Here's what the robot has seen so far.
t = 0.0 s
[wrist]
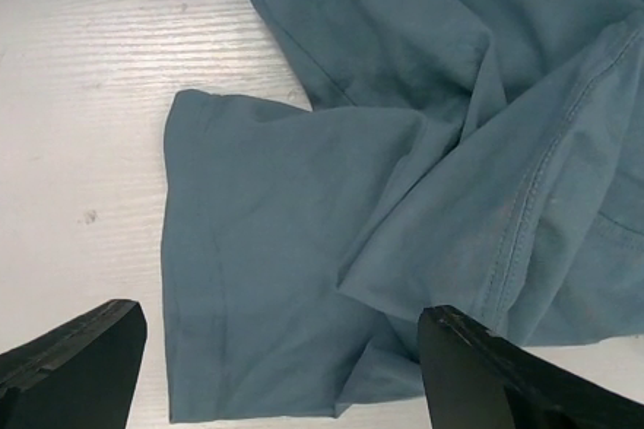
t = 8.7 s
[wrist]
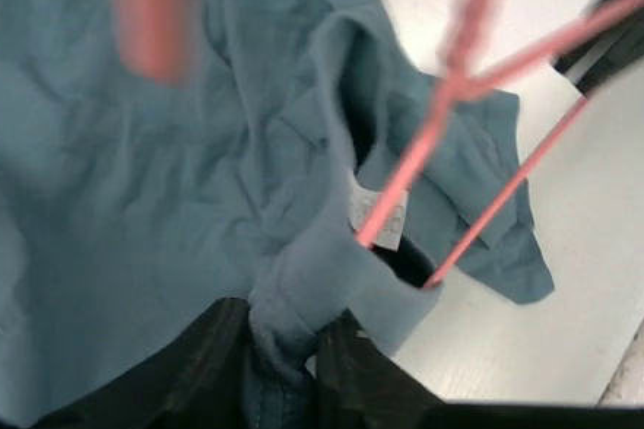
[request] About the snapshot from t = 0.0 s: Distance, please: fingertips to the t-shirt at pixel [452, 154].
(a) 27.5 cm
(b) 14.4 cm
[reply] (b)
